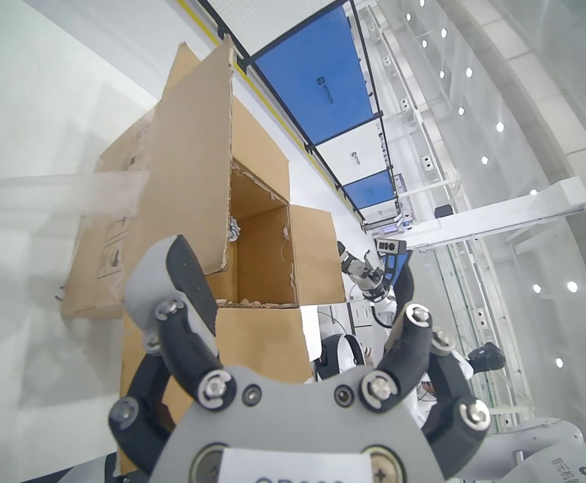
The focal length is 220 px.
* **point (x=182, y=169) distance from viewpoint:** 18 centimeters
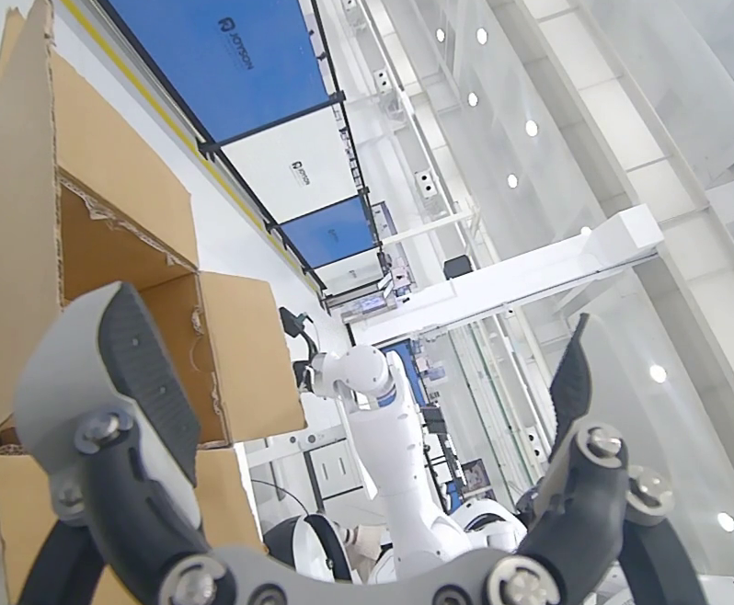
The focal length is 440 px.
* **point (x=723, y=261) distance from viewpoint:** 423 centimeters
